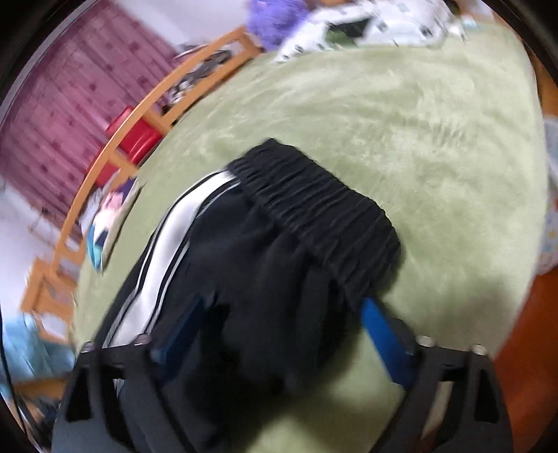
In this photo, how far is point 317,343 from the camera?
9.9 centimetres

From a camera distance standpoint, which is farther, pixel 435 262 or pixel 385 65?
pixel 385 65

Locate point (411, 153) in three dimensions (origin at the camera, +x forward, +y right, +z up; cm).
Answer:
(15.3, 11.1, 7.3)

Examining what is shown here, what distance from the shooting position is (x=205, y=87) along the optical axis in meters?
0.876

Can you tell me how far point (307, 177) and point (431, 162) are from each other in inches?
4.27

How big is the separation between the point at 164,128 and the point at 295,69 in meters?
0.758

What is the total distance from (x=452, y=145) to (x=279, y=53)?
33.96 inches

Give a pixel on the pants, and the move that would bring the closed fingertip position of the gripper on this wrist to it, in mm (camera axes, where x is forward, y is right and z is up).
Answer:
(279, 278), offset (-22, -3, 15)

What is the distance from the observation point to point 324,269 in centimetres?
10.6

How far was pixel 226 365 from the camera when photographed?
0.109 m

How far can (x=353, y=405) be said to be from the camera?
0.092 meters

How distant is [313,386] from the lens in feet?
0.361

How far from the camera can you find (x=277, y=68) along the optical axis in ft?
1.911

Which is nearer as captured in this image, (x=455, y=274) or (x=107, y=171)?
(x=455, y=274)

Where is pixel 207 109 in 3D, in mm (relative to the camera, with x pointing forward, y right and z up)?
(749, -320, 537)

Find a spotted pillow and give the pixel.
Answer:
[366,27]

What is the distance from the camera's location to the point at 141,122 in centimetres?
156.6

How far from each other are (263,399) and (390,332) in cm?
10.1

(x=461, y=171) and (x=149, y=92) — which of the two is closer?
(x=461, y=171)
